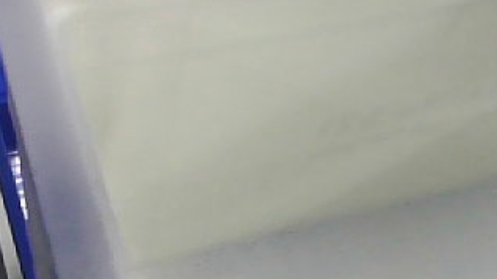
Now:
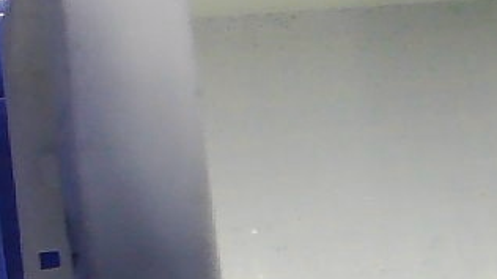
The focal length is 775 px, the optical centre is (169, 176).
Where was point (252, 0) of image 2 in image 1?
[242, 175]
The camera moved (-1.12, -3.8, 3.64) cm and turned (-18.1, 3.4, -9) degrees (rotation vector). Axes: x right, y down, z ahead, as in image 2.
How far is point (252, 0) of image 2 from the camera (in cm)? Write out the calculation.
Match in image 1: (242, 175)
Lens distortion: small
With the camera's turn undone = (242, 175) rotated by (18.1, -3.4, 9) degrees = (217, -68)
Parallax in y = -68 − 0 = -68 px
Pixels from centre = -68 − 176 = -244 px
Depth = (focal length × move down − pixels from centre × move ahead) / parallax = (775 × (-3.8) − (-244) × 3.64) / (-68) = (-2945 − (-888.16)) / (-68) = -2056.84 / (-68) = 30.2 cm
